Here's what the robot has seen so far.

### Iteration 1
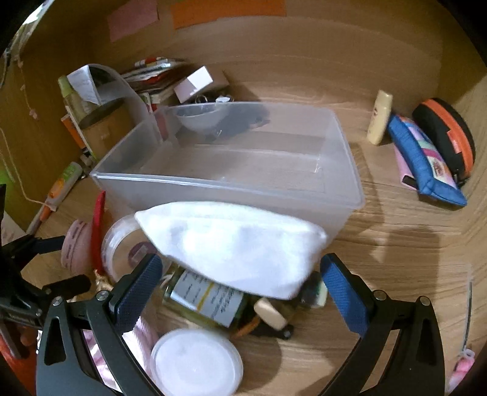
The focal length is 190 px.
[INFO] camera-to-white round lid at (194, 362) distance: 8.7 cm.
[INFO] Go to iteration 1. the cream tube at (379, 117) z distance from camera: 22.6 cm.

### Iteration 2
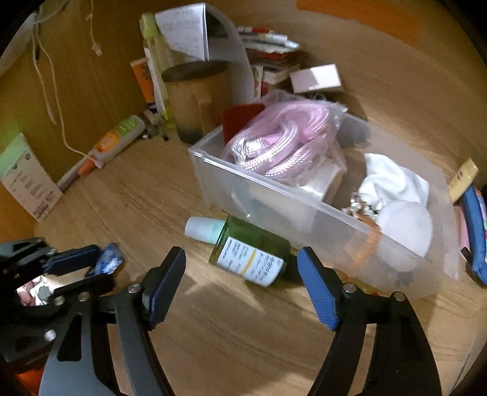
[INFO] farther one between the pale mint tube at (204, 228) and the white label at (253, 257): The pale mint tube.
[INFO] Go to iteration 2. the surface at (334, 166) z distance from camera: 13.2 cm.
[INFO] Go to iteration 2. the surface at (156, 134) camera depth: 29.3 cm.
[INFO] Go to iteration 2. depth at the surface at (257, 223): 17.4 cm.
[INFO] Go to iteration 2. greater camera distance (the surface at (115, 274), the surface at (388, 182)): The surface at (388, 182).
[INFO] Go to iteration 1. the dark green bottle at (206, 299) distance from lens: 10.4 cm.
